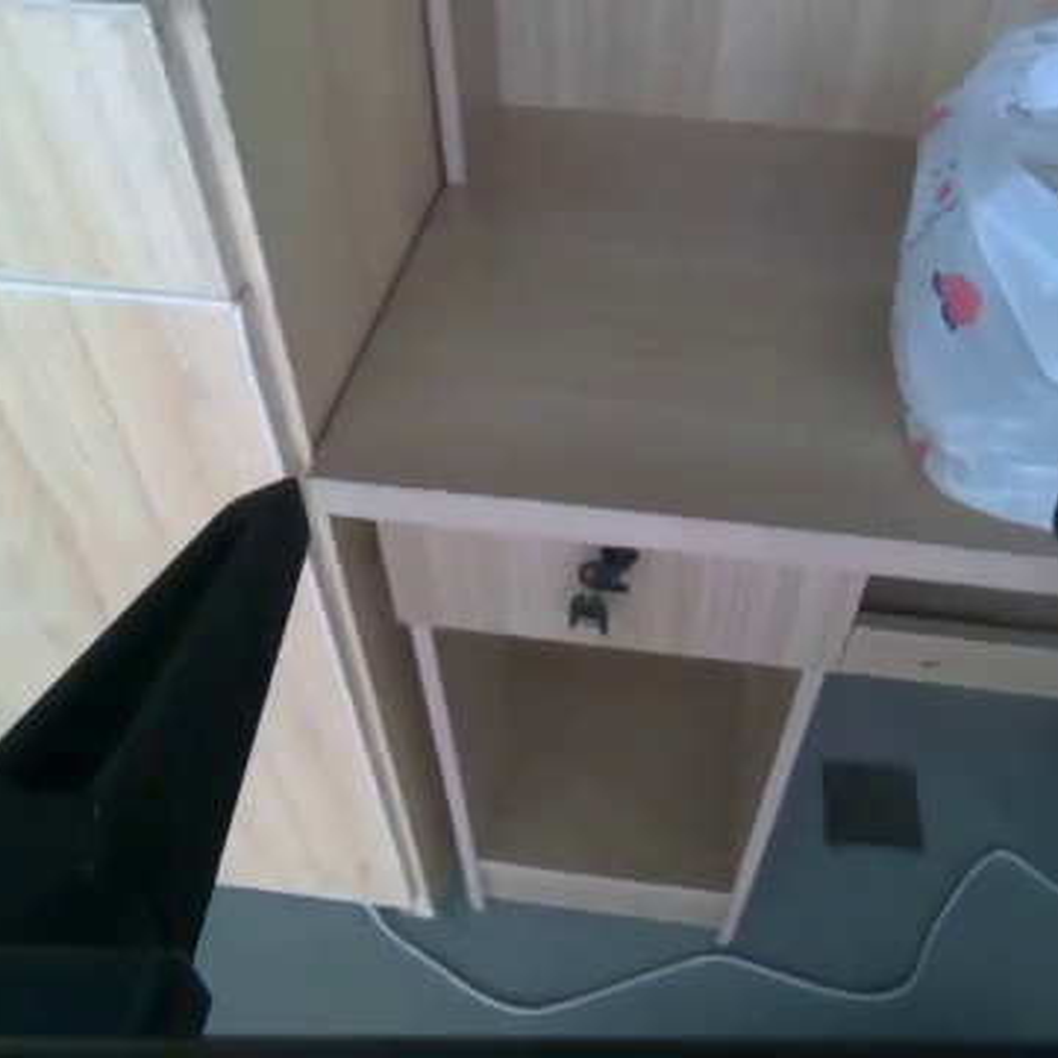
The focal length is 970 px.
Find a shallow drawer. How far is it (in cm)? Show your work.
Location: (700, 606)
Edges: (390, 573), (849, 622)
Apparent span = √((849 − 390)² + (622 − 573)²) = 462 px
Physical span ≈ 28.2 cm
Distance = focal length × physical span ÷ apparent span = 970 × 28.2 ÷ 462 = 59.2 cm
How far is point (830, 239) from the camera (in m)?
0.686
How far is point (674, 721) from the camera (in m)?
1.060
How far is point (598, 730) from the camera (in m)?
1.050
